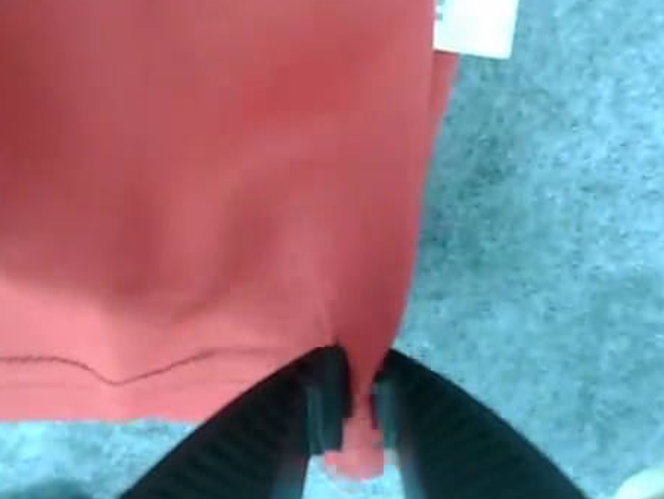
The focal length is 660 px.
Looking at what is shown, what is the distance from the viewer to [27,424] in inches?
5.90

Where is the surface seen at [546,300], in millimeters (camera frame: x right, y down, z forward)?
(49, 12, 150)

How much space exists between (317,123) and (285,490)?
0.196ft

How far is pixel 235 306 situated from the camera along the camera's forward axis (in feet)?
0.432

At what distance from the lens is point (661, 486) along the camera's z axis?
20.7cm

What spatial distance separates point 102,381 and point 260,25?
7.6 cm

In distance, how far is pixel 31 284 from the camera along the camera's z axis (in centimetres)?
12.2

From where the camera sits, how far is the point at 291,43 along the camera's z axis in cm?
10.8

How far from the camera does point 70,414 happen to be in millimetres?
141

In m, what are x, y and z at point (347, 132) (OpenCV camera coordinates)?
(0.003, -0.020, 0.115)

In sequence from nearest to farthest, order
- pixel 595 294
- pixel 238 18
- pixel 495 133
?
pixel 238 18 → pixel 495 133 → pixel 595 294

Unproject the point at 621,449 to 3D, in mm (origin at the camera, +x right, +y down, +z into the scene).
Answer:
(80, 55, 178)

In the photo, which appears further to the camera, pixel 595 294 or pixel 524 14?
pixel 595 294

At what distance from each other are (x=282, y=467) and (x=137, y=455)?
0.239ft

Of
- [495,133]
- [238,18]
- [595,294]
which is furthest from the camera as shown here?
[595,294]

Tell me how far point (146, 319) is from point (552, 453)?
4.53 inches

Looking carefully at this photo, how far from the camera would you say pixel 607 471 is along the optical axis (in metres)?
0.184

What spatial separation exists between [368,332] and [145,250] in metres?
0.044

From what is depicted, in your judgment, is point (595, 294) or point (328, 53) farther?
point (595, 294)

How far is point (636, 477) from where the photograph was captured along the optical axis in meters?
0.198

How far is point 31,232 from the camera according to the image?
4.67 inches

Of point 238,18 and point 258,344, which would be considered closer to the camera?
point 238,18

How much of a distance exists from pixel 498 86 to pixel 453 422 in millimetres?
61
